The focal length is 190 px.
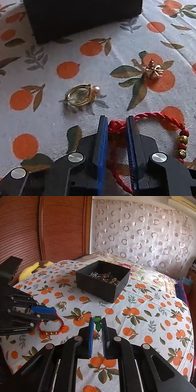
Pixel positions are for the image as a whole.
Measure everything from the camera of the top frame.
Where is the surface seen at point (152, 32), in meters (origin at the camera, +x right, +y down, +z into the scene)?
(0.058, -0.070, 0.186)

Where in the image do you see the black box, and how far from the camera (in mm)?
(87, 14), 177 mm

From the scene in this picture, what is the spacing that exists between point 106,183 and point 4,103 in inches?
4.19

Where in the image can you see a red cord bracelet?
[166,119]

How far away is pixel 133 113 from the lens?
0.450ft

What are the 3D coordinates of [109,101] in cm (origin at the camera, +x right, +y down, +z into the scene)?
(0.9, 0.3, 14.4)

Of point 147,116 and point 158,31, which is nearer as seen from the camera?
point 147,116

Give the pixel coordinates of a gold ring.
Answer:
[81, 95]

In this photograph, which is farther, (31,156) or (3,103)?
(3,103)

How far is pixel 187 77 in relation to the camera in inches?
5.95

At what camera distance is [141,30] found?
18.9 cm

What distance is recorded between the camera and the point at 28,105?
0.484ft

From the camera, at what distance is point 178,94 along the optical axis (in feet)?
0.47

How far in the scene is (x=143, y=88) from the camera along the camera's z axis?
5.85 inches

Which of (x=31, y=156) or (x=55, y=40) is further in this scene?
(x=55, y=40)

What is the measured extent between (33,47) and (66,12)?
52mm

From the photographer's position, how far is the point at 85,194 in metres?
0.07

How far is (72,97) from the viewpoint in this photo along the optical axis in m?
0.15

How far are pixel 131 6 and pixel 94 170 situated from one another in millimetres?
177

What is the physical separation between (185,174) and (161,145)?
0.184 ft
